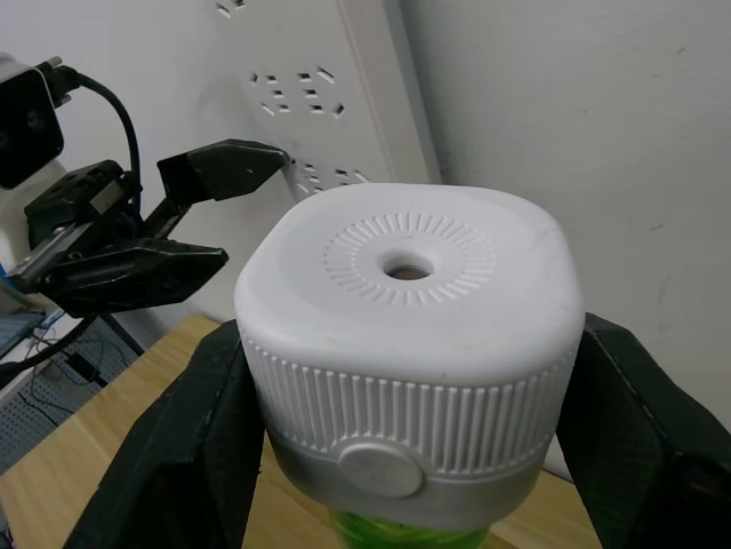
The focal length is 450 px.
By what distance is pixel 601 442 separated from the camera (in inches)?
2.78

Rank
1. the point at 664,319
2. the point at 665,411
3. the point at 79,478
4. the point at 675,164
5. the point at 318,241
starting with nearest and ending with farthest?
the point at 665,411, the point at 318,241, the point at 675,164, the point at 664,319, the point at 79,478

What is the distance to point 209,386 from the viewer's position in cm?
6.9

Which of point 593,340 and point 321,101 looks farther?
point 321,101

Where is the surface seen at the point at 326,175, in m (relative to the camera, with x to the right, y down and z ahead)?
(-0.019, -0.047, 0.212)

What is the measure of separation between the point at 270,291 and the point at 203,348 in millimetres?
19

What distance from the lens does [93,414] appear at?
0.533 m

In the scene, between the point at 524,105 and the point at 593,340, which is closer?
the point at 593,340

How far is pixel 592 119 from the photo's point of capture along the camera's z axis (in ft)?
0.505

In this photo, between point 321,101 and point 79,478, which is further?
point 79,478

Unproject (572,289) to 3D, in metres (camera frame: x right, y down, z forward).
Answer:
(0.032, 0.002, 0.068)

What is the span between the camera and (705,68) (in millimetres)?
126

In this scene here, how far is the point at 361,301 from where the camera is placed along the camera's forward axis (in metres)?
0.068

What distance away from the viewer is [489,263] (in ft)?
0.247

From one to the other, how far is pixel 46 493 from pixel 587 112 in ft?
1.883

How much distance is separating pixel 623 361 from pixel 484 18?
0.132 meters

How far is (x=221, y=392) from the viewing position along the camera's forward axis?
67 millimetres

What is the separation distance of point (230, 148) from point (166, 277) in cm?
8.2

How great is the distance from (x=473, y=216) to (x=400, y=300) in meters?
0.030

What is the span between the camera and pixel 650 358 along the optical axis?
2.77 inches

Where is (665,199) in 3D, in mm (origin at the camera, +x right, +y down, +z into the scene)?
(106, -26, 156)

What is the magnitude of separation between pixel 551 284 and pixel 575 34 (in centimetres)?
11.2

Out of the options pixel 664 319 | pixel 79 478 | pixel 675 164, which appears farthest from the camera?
pixel 79 478
